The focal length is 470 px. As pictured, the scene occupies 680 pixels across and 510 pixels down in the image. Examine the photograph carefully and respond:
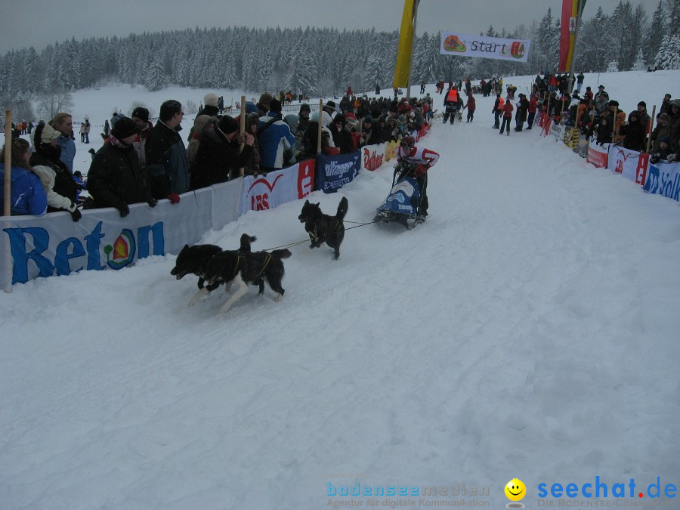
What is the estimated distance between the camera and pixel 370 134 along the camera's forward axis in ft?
45.7

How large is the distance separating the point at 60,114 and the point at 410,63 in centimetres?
1655

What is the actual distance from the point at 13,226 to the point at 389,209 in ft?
19.5

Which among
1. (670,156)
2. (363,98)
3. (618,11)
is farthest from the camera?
(618,11)

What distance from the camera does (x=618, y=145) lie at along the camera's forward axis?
12.2 metres

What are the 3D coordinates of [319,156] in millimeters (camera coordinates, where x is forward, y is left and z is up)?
(9914, 420, 2061)

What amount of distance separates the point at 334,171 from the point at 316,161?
2.36 ft

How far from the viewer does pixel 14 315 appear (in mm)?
4699

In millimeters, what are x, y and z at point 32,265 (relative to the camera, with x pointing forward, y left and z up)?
(5086, 3305, -114)

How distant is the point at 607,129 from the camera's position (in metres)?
13.8

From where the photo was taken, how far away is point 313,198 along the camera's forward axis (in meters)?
9.70

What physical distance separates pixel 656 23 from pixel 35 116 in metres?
90.9

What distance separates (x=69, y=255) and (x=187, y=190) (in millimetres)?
1941

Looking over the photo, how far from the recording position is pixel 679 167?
8.34m

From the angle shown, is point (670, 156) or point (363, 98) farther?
point (363, 98)

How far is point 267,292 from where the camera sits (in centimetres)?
633

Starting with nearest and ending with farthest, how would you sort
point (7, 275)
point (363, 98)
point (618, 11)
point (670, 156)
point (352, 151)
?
1. point (7, 275)
2. point (670, 156)
3. point (352, 151)
4. point (363, 98)
5. point (618, 11)

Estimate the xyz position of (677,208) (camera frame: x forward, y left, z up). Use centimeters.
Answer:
(782, -559, 76)

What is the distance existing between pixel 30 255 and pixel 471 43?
27514 millimetres

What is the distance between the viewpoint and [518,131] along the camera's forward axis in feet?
75.5

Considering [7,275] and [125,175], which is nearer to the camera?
[7,275]

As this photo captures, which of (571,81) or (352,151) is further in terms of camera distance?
(571,81)

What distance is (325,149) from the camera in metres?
10.3
